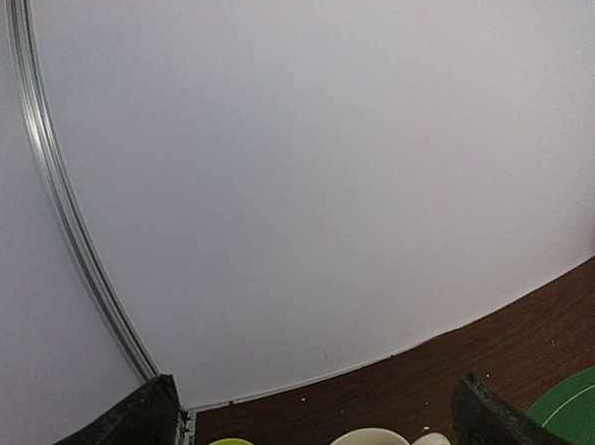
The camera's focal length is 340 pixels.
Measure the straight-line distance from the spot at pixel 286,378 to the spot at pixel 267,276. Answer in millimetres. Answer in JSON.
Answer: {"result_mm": 208}
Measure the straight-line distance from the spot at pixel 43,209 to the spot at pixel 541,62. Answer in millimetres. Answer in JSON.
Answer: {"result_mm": 867}
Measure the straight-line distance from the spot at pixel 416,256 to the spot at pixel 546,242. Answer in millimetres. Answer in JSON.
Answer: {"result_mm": 320}
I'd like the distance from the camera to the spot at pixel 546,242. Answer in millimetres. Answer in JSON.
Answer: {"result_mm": 569}
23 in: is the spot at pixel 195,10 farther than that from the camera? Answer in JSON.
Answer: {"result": false}
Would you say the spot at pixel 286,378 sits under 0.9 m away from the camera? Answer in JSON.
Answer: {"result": true}
